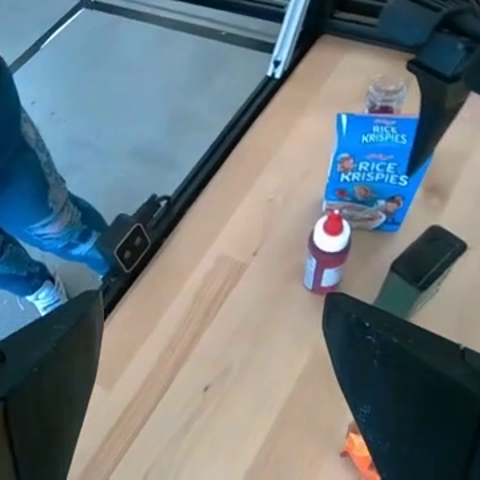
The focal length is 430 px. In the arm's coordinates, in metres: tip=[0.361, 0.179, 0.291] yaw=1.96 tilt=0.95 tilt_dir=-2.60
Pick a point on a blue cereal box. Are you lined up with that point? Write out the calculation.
Blue cereal box: pixel (372, 187)
Spot straight below the gripper: (260, 453)
Offset right in the picture: about 0.122 m
Offset up in the picture: about 0.205 m
Picture right, in the arm's axes = (cos(yaw), sin(yaw)) = (cos(1.96), sin(1.96)) = (-0.379, 0.925)
Picture up, in the arm's axes = (-sin(yaw), cos(yaw)) = (-0.925, -0.379)
Move = offset right * picture right + offset up * picture up = 0.122 * (-0.379, 0.925) + 0.205 * (-0.925, -0.379) = (-0.236, 0.035) m
Goal = tip + move = (0.361, 0.179) + (-0.236, 0.035) = (0.125, 0.214) m
Length of the move = sqrt((-0.236)^2 + 0.035^2) = 0.239 m
Lined up (within 0.02 m)? 0.239 >= 0.02, so no
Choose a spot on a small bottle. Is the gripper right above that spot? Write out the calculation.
Small bottle: pixel (331, 232)
Spot straight below the gripper: (260, 453)
Offset right in the picture: about 0.073 m
Offset up in the picture: about 0.145 m
Picture right, in the arm's axes = (cos(yaw), sin(yaw)) = (cos(1.96), sin(1.96)) = (-0.379, 0.925)
Picture up, in the arm's axes = (-sin(yaw), cos(yaw)) = (-0.925, -0.379)
Move = offset right * picture right + offset up * picture up = 0.073 * (-0.379, 0.925) + 0.145 * (-0.925, -0.379) = (-0.162, 0.013) m
Goal = tip + move = (0.361, 0.179) + (-0.162, 0.013) = (0.199, 0.192) m
Length of the move = sqrt((-0.162)^2 + 0.013^2) = 0.163 m
Lined up (within 0.02 m)? 0.163 >= 0.02, so no
